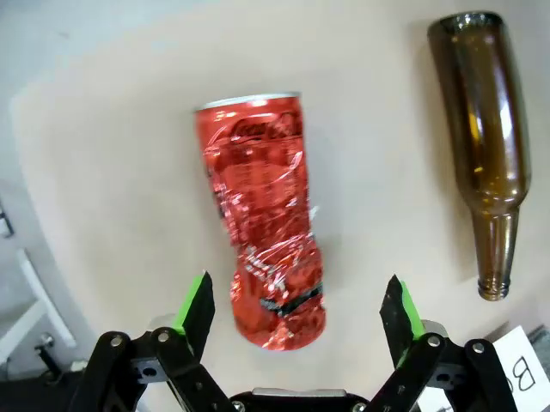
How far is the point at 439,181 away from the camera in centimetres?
18.9

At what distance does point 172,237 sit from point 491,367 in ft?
0.56

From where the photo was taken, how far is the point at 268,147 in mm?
127

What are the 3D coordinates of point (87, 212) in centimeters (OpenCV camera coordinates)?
(-11.6, 0.1, 16.8)

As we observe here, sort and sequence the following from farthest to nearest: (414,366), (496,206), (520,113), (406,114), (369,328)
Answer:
(369,328) → (406,114) → (496,206) → (520,113) → (414,366)

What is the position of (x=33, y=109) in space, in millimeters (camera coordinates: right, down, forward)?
(-152, -64, 147)

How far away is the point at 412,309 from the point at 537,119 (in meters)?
0.21

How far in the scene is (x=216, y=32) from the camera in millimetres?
152

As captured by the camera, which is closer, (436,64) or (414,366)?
(414,366)

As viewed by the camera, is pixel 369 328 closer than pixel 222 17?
No

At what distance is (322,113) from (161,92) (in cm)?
9.2

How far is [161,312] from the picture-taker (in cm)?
18.9

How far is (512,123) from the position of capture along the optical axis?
0.13 meters

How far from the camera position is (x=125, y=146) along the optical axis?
0.16 m

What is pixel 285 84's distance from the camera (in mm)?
164

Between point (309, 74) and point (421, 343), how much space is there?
146 millimetres

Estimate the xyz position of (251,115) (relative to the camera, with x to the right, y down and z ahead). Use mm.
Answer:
(-10, -38, 122)

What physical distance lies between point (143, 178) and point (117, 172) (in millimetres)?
17

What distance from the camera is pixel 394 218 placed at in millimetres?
192

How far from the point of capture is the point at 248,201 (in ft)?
0.44

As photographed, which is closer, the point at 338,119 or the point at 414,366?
the point at 414,366

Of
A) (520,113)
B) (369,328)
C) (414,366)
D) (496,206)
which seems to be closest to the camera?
(414,366)

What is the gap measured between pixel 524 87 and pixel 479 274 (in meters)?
0.15
